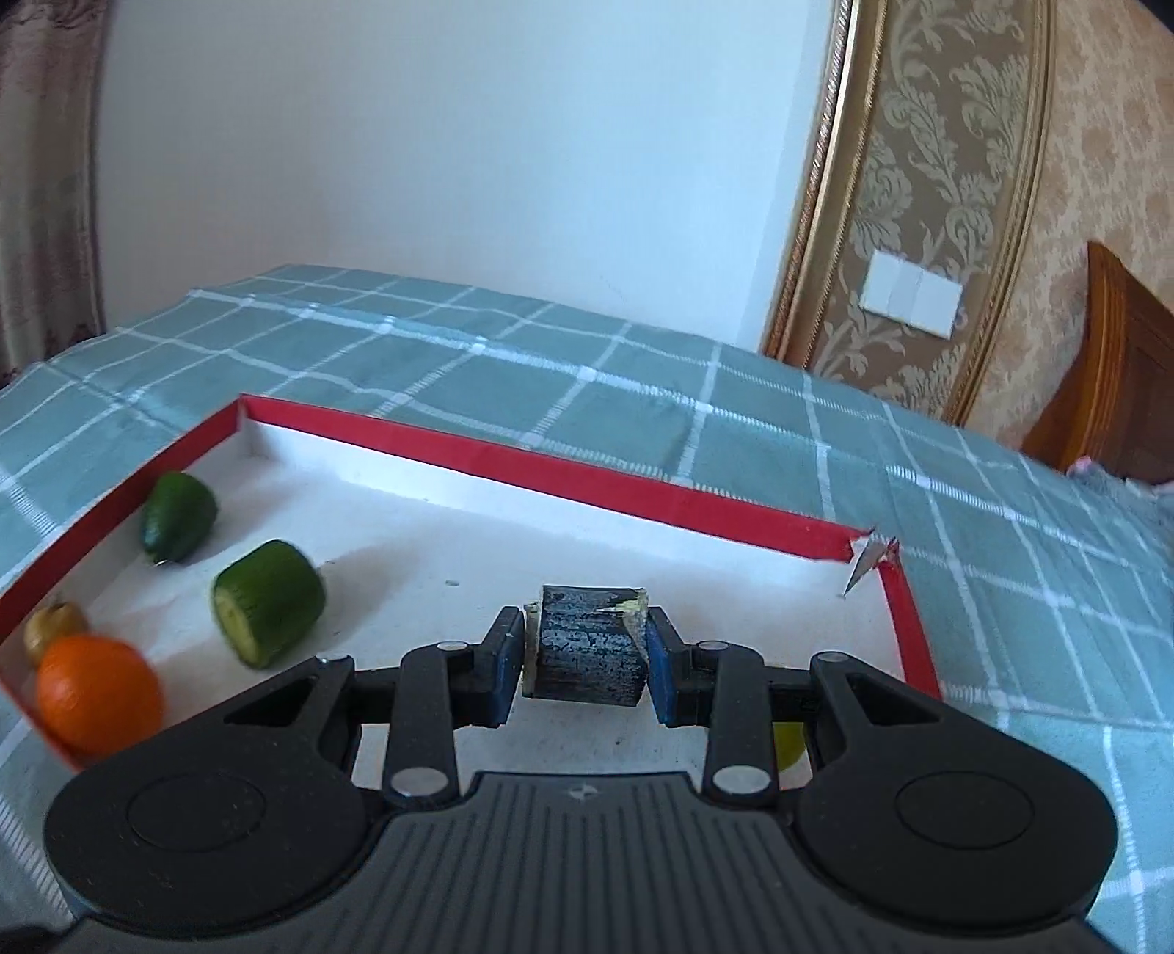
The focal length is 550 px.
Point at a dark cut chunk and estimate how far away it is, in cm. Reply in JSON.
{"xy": [588, 646], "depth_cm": 12.5}
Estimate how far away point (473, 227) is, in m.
0.722
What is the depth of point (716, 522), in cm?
22.9
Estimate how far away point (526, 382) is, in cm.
38.0
